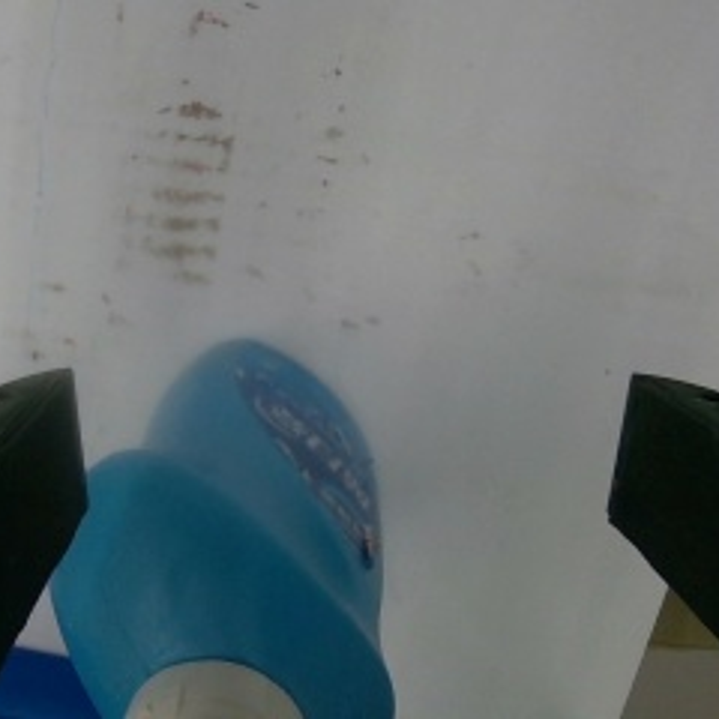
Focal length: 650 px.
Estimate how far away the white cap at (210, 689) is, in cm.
10.8
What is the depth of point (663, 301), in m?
0.262
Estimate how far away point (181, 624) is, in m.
0.115
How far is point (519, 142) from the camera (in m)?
0.253
